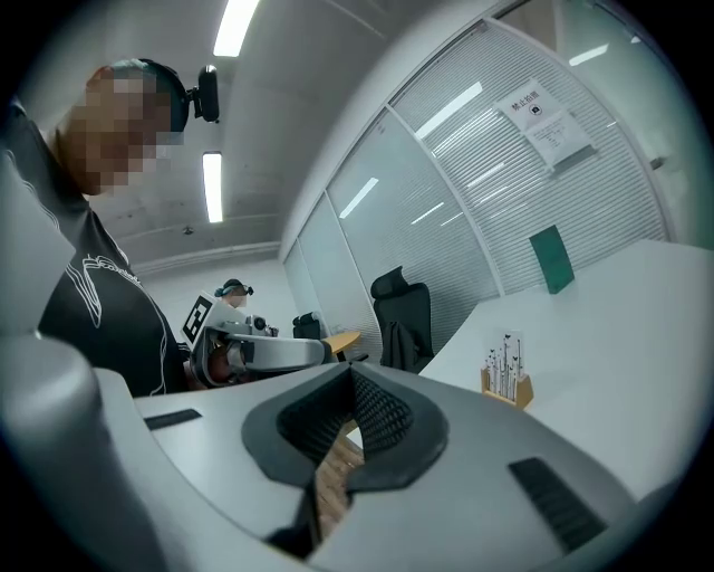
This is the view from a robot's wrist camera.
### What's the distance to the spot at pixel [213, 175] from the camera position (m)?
1.371 metres

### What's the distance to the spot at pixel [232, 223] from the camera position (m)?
2.907 metres

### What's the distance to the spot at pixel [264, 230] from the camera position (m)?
3.468 metres

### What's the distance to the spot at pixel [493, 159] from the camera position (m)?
0.644 metres

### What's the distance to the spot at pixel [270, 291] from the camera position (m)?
3.324 metres

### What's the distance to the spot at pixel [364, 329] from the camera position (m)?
1.838 metres

